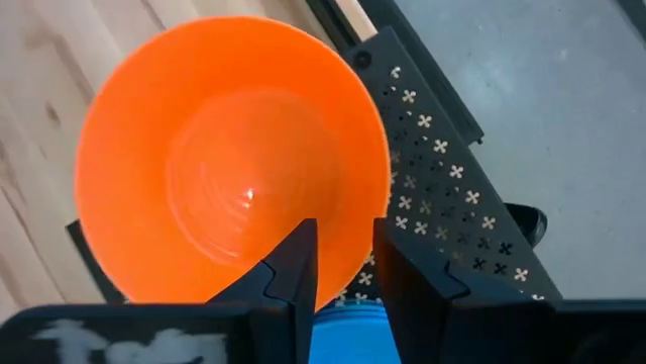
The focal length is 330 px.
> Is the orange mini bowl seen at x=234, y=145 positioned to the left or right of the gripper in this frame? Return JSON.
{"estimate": "left"}
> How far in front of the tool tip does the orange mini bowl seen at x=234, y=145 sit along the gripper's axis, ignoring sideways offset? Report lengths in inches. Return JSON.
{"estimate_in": 2.4}
